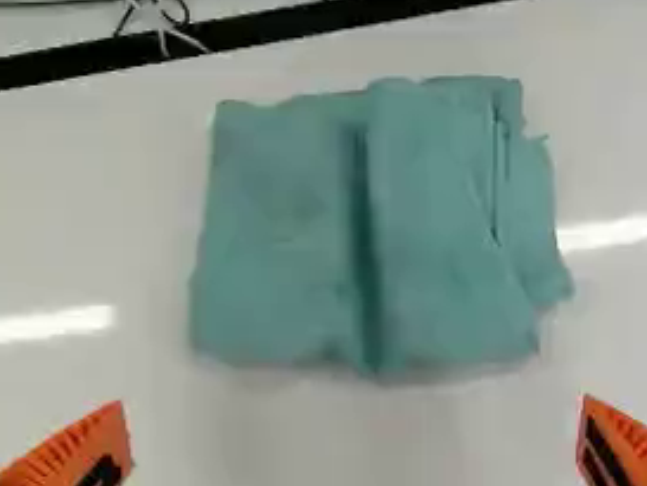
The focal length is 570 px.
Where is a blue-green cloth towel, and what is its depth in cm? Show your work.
Location: (380, 221)
Edges: (204, 232), (552, 222)
Apparent size = √((552 − 204)² + (232 − 222)²) = 348 px
True size ≈ 22.2 cm
Distance from the camera = focal length × true size ÷ apparent size = 570 × 22.2 ÷ 348 = 36.4 cm
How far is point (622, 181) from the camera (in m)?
0.38
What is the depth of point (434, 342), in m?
0.33
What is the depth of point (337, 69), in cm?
42.1
